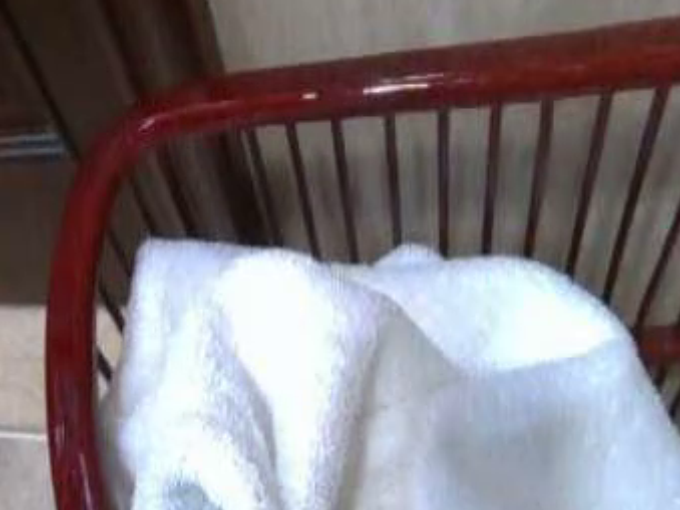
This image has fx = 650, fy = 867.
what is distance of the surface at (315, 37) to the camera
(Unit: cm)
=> 35.1
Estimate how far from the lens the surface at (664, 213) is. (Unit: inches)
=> 12.9
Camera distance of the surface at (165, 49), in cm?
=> 33.9
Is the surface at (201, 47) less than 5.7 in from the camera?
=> No.
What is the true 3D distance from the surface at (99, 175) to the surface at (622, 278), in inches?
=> 10.5
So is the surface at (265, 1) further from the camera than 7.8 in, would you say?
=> Yes.
